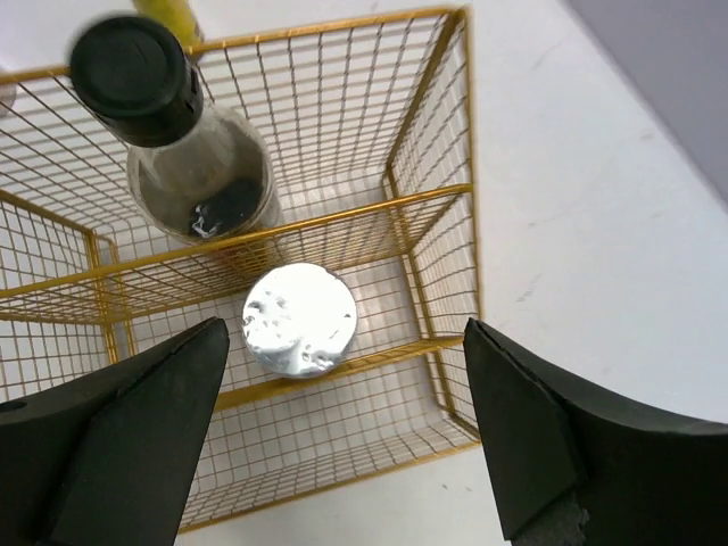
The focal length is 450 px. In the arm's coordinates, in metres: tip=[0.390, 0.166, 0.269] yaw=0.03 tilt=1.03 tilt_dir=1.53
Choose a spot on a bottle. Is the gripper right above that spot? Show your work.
Bottle: pixel (198, 164)
Going straight down, the gripper lands at: (336, 333)
Gap right in the picture ≈ -0.056 m
Gap up in the picture ≈ 0.063 m
Picture right, in the arm's axes = (cos(yaw), sin(yaw)) = (cos(0.03), sin(0.03)) = (1.000, 0.030)
Picture up, in the arm's axes = (-sin(yaw), cos(yaw)) = (-0.030, 1.000)
Move = gap right * picture right + gap up * picture up = -0.056 * (1.000, 0.030) + 0.063 * (-0.030, 1.000) = (-0.058, 0.061) m
New position = tip + move = (0.390, 0.166) + (-0.058, 0.061) = (0.332, 0.227) m
Length of the move = sqrt((-0.058)^2 + 0.061^2) = 0.084 m
Lined up (within 0.02 m)? 0.084 >= 0.02, so no
